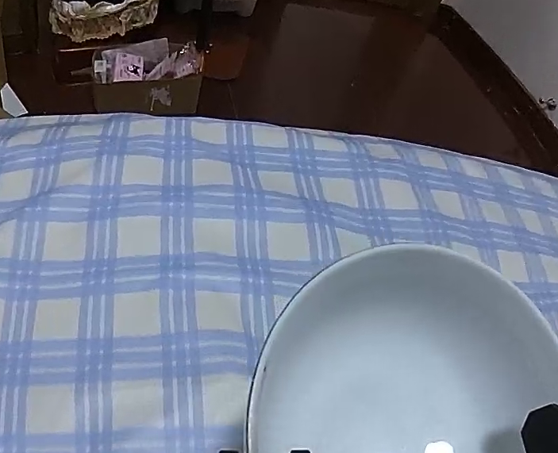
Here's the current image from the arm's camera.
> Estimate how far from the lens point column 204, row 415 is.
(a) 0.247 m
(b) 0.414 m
a
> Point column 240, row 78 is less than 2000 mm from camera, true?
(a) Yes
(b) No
a
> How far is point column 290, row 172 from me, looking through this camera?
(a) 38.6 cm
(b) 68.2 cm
a
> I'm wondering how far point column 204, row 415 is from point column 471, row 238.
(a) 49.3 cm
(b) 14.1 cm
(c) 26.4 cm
c
